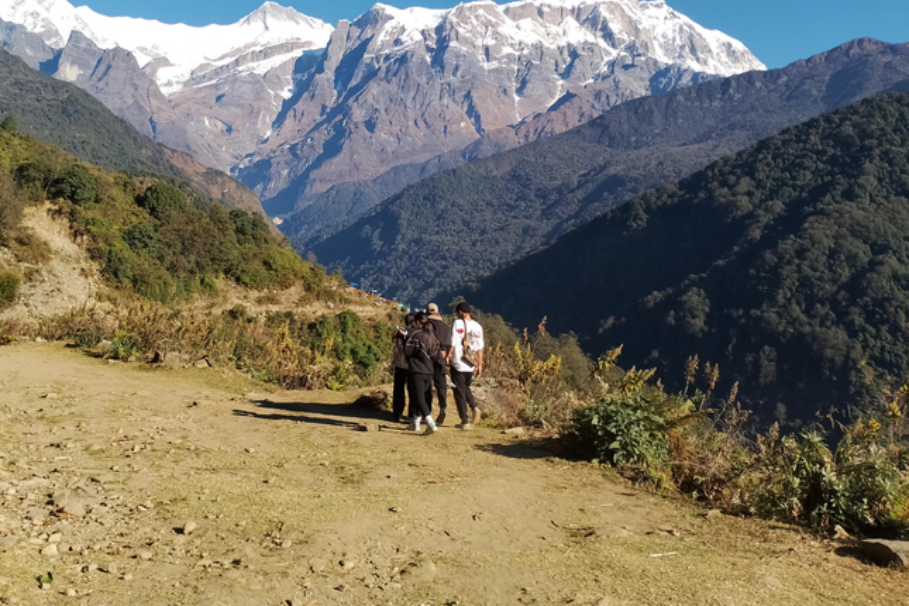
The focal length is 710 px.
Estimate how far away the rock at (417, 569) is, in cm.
496.5
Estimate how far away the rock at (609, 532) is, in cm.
584.8
